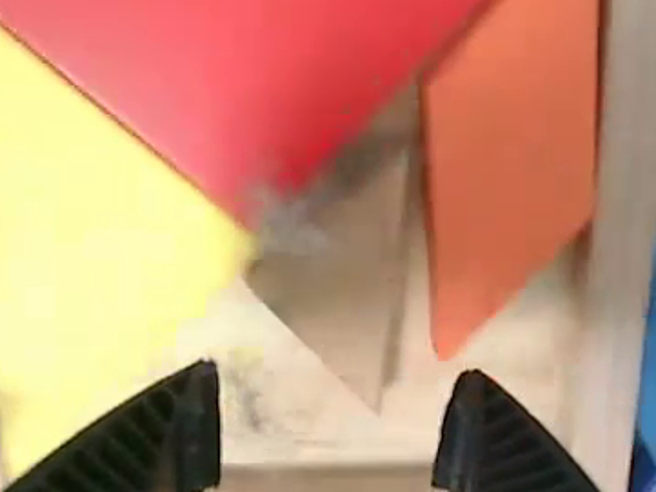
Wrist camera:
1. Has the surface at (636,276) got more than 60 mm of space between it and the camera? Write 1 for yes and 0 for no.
1
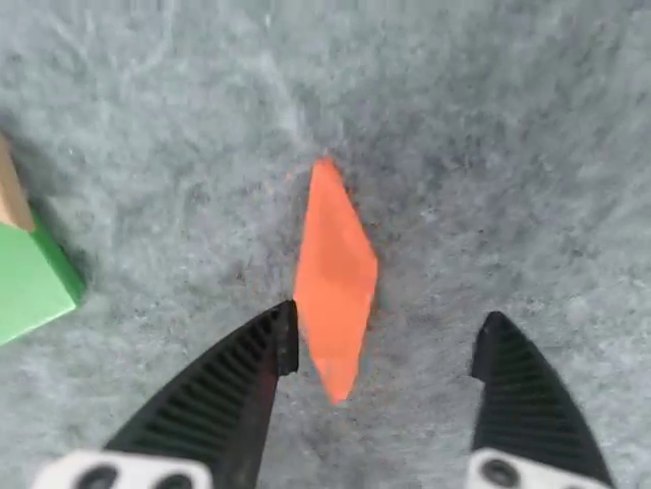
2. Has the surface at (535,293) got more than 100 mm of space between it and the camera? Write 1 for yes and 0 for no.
1
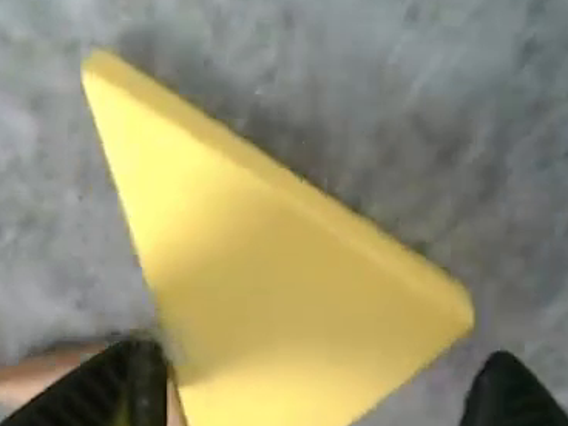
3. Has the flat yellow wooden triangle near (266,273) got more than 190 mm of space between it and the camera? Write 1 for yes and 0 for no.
0
